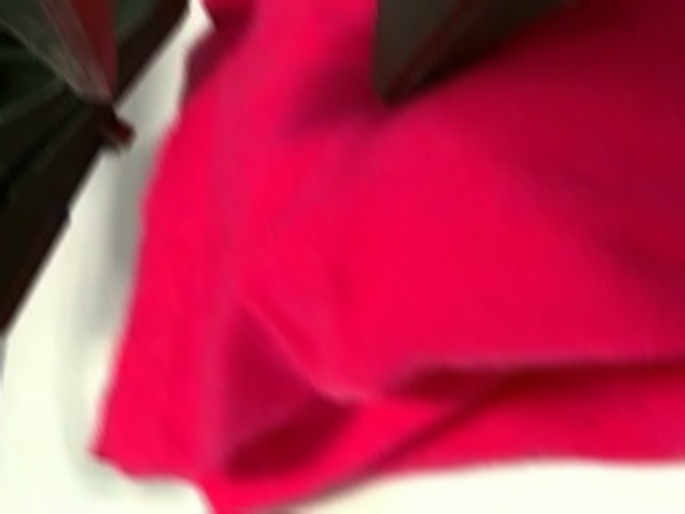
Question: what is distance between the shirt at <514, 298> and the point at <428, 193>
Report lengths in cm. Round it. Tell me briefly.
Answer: Somewhere around 2 centimeters.

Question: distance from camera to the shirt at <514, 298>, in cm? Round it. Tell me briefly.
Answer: That's 13 centimeters.

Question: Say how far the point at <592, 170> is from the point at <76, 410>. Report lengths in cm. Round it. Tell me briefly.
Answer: I'd say 36 centimeters.

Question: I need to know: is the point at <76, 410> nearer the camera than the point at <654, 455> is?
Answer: no

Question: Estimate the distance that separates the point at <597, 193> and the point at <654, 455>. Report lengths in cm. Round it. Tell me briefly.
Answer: About 4 centimeters apart.

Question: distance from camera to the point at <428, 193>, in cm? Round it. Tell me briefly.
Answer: I'd estimate 14 centimeters.

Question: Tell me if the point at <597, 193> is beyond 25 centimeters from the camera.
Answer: no

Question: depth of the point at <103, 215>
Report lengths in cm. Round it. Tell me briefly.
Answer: Looks like 45 centimeters.

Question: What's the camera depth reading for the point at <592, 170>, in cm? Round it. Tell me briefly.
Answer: Close to 12 centimeters.

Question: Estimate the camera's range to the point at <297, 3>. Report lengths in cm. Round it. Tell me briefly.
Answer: Looks like 20 centimeters.

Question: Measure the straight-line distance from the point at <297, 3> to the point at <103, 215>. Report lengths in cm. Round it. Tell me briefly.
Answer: I get 28 centimeters.

